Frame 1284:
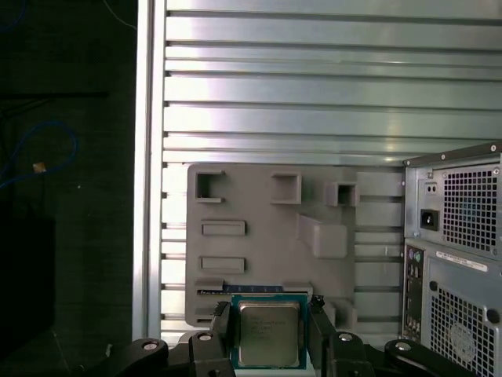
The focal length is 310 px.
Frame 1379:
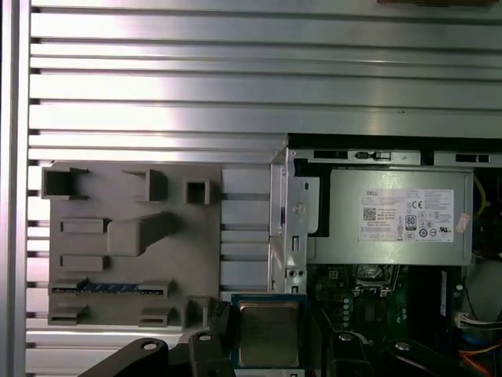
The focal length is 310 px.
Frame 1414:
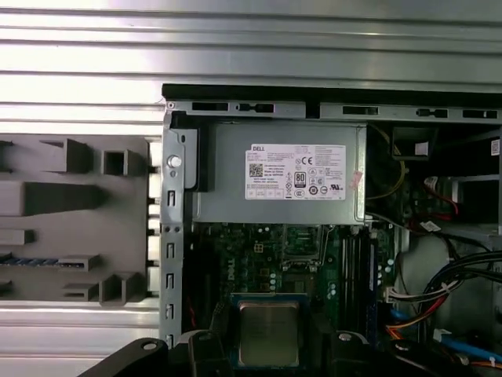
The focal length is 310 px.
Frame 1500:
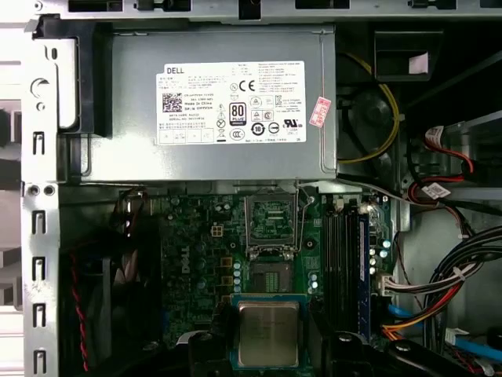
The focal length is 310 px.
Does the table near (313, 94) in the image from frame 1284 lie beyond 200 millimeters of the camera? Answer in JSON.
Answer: {"value": true}
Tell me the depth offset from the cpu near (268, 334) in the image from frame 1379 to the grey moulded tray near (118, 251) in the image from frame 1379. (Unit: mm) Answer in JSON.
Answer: {"value_mm": 109}
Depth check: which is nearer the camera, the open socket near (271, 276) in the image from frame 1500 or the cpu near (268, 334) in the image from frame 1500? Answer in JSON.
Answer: {"value": "cpu"}
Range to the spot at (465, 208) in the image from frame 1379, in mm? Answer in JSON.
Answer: {"value_mm": 251}
